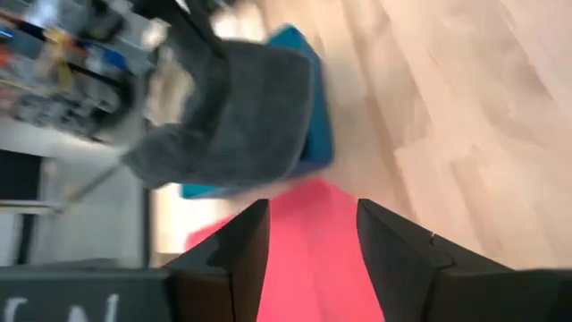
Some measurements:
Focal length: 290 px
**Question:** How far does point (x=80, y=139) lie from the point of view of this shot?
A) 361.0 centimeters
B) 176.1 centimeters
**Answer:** A) 361.0 centimeters

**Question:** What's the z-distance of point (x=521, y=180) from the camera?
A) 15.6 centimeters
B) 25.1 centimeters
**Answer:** B) 25.1 centimeters

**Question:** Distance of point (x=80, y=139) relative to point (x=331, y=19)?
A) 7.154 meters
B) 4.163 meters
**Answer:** B) 4.163 meters

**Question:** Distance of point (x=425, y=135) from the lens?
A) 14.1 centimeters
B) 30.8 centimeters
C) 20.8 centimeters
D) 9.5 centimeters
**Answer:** B) 30.8 centimeters

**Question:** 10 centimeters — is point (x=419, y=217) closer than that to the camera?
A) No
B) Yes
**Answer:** A) No

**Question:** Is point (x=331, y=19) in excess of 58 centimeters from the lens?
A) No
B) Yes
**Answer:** A) No

